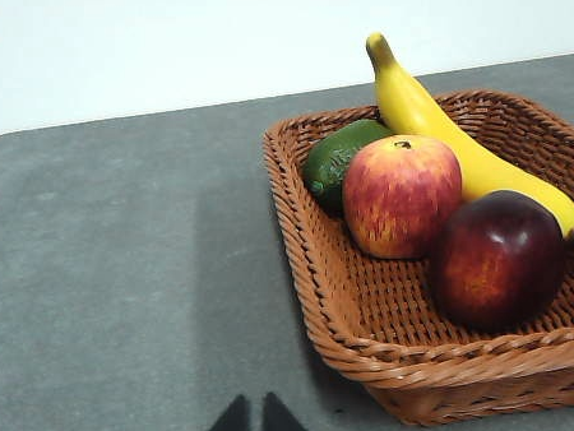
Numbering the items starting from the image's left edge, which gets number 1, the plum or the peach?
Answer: the peach
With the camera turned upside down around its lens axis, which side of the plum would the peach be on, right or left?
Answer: right
